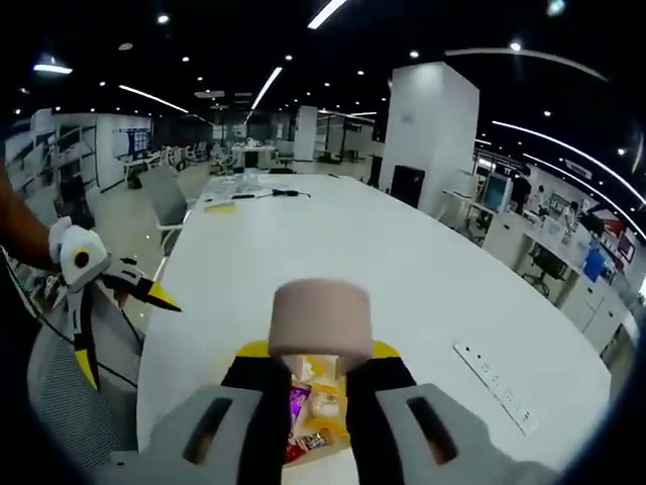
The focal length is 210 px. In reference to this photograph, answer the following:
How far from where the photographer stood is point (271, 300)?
42.6 cm

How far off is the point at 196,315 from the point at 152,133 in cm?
748.1

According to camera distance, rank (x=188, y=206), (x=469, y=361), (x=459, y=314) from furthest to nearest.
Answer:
(x=188, y=206) → (x=459, y=314) → (x=469, y=361)

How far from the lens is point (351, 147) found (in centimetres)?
542.9

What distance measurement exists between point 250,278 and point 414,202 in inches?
101.66

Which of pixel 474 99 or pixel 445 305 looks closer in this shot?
pixel 445 305

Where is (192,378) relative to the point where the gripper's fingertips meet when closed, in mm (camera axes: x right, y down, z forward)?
(-209, 151, 110)

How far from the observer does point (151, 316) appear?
0.317 metres

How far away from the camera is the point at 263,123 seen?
5706 mm

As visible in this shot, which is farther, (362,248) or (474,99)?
(474,99)

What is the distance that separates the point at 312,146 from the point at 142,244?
200.46 inches

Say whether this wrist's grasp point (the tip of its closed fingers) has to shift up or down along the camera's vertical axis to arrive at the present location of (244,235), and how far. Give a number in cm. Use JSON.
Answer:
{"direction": "up", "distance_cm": 8.5}

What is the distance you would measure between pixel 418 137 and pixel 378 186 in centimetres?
115.7

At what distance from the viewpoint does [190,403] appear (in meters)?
0.045

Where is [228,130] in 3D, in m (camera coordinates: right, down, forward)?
(-2.850, -3.550, 5.515)

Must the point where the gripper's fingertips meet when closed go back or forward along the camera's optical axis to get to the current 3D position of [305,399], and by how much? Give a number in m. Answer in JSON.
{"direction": "forward", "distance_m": 0.103}

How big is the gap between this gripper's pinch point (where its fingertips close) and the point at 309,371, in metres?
0.200

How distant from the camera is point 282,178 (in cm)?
150.2

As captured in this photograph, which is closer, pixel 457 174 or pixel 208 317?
pixel 208 317

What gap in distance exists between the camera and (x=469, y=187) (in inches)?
78.99

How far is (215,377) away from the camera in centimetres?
25.2

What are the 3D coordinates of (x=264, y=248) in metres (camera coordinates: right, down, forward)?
(-0.161, 0.009, 0.608)

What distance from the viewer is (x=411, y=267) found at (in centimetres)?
59.4

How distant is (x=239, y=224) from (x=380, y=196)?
923 millimetres

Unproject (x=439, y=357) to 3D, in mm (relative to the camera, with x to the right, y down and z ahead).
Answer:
(226, 213, 318)

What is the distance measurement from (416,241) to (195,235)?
2.609 ft

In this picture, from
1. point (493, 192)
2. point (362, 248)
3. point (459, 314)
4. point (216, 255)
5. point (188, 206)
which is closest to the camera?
point (459, 314)
